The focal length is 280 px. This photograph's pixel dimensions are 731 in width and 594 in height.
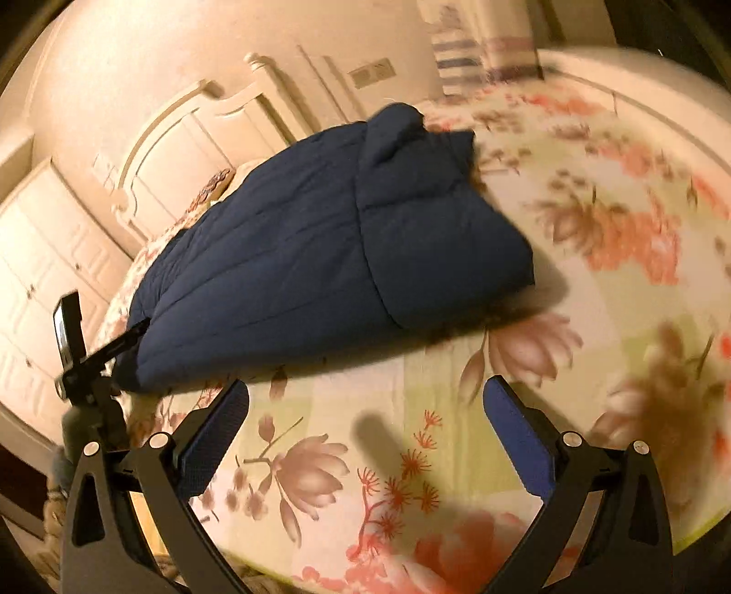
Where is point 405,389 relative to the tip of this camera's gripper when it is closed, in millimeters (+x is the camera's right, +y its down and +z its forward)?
(18, 9, 11)

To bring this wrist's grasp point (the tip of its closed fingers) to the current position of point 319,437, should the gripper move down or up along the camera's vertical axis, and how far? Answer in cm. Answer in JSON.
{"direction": "down", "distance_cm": 4.2}

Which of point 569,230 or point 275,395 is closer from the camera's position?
point 569,230

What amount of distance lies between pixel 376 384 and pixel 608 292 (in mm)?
139

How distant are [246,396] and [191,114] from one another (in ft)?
4.930

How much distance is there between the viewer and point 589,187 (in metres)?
0.149

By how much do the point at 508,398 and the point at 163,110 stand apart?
65.14 inches

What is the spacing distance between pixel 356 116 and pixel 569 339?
1.268 m

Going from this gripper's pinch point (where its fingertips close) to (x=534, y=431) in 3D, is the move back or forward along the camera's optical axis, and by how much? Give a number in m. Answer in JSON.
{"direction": "back", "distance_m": 0.061}

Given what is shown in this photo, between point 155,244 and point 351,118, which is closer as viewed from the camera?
point 155,244

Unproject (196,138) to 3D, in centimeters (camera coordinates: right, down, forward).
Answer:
(-87.3, -83.6, 104.6)

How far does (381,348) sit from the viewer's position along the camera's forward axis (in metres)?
0.164

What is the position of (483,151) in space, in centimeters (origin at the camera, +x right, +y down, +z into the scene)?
(11.7, -15.2, 23.6)

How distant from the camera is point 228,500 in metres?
0.145

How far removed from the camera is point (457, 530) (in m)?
0.084

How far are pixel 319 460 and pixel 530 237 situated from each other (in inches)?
7.23

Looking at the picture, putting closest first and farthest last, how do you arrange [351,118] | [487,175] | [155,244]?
[487,175]
[155,244]
[351,118]

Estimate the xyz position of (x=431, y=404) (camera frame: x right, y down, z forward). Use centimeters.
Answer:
(3.1, 5.0, 12.9)

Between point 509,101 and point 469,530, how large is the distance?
18.92 inches

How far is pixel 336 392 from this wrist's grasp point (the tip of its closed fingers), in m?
0.041

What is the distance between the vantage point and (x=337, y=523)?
0.361ft

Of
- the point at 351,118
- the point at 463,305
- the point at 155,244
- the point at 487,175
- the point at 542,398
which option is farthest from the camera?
the point at 351,118

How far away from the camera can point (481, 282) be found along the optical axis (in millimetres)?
125

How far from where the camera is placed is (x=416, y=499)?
0.102 metres

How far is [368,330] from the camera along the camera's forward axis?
0.147 meters

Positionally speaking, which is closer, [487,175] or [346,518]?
[346,518]

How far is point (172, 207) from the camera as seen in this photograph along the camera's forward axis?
138.1 centimetres
